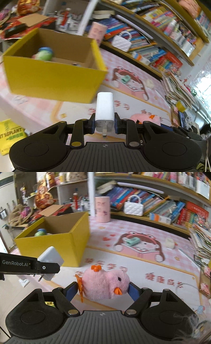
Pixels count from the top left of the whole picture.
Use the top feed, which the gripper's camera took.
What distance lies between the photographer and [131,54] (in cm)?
71.7

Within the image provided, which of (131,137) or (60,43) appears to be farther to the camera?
(60,43)

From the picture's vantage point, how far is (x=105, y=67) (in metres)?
0.22

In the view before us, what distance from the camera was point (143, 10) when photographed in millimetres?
497

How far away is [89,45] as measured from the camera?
36.3 cm

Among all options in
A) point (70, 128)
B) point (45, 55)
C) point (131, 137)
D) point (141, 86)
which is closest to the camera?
point (131, 137)

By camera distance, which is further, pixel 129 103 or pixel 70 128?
pixel 129 103

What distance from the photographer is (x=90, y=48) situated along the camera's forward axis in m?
0.37

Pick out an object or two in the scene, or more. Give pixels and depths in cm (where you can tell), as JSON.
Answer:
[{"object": "white plug charger", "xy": [105, 107], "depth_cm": 13.2}, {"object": "open yellow cardboard box", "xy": [52, 78], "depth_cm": 18.8}, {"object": "yellow packet", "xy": [9, 133]}]

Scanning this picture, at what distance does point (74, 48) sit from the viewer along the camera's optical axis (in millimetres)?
356

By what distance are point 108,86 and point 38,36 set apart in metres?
0.35

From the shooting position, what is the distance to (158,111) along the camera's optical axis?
43.8 cm

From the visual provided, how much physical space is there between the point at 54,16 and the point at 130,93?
920mm

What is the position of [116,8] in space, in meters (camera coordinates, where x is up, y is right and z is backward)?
(0.608, 0.076, -0.524)

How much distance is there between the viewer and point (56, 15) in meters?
0.61

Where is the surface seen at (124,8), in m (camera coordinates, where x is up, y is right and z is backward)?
(0.540, 0.119, -0.465)

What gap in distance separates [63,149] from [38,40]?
402 millimetres

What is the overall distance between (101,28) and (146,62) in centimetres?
44.7
